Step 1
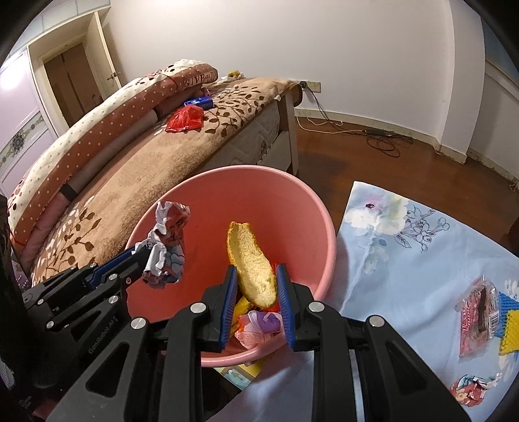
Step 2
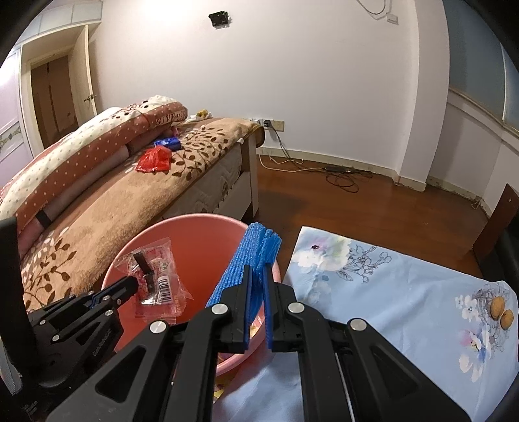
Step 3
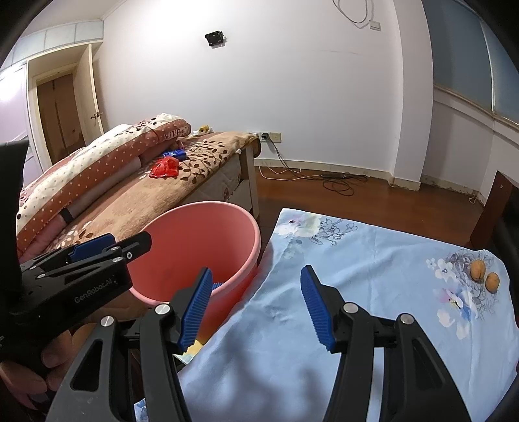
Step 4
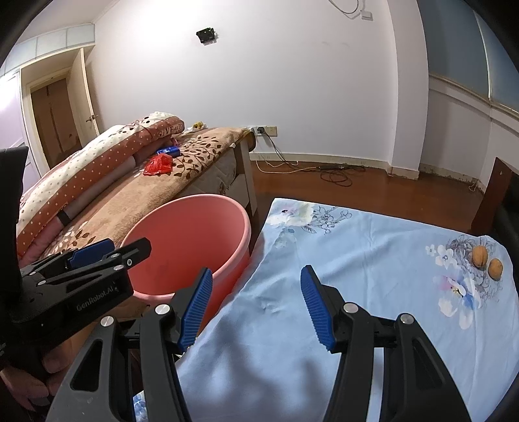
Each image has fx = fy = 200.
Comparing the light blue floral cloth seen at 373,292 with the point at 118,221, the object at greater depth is the point at 118,221.
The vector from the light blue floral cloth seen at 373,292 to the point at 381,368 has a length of 10 centimeters.
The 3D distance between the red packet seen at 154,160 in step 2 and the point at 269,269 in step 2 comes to 46 centimeters.
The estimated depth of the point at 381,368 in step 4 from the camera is 13 centimeters.
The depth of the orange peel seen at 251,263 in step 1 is 13 centimeters.
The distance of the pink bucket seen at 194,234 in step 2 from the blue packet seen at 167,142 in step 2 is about 38 centimeters.
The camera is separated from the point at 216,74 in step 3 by 140 centimeters.
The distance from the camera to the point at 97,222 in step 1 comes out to 27 centimeters.
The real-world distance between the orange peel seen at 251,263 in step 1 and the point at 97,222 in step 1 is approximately 32 centimeters.
